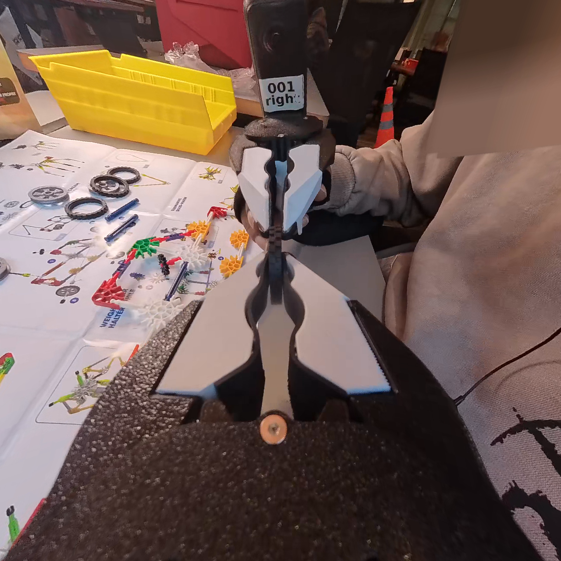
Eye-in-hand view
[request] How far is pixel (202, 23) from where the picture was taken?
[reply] 76 cm.
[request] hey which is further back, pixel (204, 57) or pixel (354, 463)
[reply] Pixel (204, 57).
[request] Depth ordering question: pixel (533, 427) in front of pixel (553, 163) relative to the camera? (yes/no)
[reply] Yes.
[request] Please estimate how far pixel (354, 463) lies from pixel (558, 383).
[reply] 17 cm.
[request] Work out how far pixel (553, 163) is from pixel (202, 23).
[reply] 105 cm.
